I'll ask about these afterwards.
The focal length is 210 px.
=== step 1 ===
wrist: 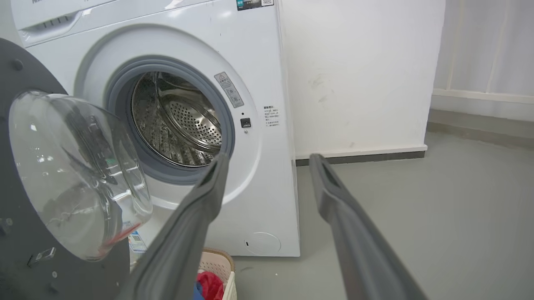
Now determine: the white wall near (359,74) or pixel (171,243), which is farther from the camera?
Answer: The white wall near (359,74).
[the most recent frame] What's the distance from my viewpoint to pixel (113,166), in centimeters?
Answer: About 36.1 cm.
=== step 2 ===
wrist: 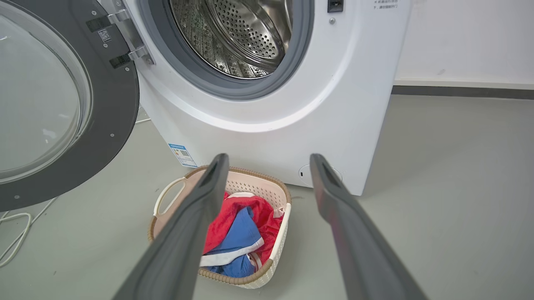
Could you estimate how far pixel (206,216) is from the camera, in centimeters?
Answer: About 8.3 cm.
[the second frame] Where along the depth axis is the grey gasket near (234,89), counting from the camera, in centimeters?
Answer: About 46.3 cm.
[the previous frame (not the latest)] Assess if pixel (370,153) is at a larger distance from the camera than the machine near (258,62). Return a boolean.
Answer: True
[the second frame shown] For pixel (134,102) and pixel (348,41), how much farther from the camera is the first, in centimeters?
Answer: About 15.5 cm.
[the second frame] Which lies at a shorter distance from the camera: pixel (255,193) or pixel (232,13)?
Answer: Pixel (255,193).
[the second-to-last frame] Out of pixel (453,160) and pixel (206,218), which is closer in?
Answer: Pixel (206,218).
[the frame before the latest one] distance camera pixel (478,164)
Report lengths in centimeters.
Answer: About 94.8 cm.
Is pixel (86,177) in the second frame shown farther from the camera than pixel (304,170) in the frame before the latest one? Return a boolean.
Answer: False
